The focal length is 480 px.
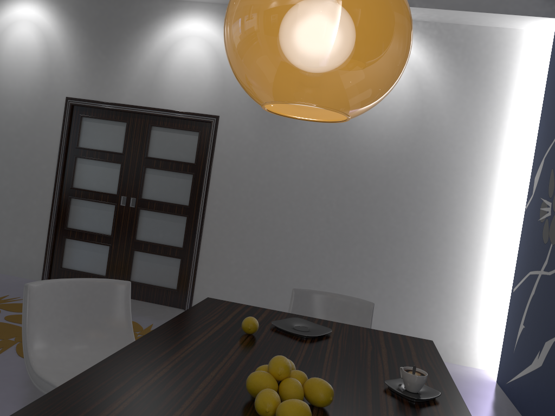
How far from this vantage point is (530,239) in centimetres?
393

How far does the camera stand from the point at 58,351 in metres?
2.18

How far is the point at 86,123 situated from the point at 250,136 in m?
1.86

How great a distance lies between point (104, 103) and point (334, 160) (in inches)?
100

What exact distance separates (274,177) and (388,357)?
3.12 metres

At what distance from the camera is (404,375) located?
156 cm

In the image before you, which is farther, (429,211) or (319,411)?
(429,211)

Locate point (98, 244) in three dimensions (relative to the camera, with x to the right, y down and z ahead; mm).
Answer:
(-1949, 392, 5229)

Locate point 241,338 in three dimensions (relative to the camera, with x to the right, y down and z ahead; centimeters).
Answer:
(-14, 51, 188)

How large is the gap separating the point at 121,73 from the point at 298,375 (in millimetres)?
4559

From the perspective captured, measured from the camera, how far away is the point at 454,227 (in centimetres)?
457

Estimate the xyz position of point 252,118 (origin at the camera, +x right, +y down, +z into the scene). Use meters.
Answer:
(-0.25, -0.92, 4.90)

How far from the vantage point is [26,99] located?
17.6ft

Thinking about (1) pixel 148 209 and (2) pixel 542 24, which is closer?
(2) pixel 542 24

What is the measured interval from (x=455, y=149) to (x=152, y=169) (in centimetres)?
308

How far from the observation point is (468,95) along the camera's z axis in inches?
179

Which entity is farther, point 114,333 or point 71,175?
point 71,175

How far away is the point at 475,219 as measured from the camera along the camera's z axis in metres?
4.54

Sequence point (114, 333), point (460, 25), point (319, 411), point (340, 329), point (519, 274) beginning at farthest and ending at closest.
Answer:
1. point (460, 25)
2. point (519, 274)
3. point (114, 333)
4. point (340, 329)
5. point (319, 411)

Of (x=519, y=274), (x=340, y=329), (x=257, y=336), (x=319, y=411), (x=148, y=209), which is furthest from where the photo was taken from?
(x=148, y=209)

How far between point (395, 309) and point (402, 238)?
0.70 metres

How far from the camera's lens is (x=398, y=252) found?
15.3ft

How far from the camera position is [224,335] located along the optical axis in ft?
6.19
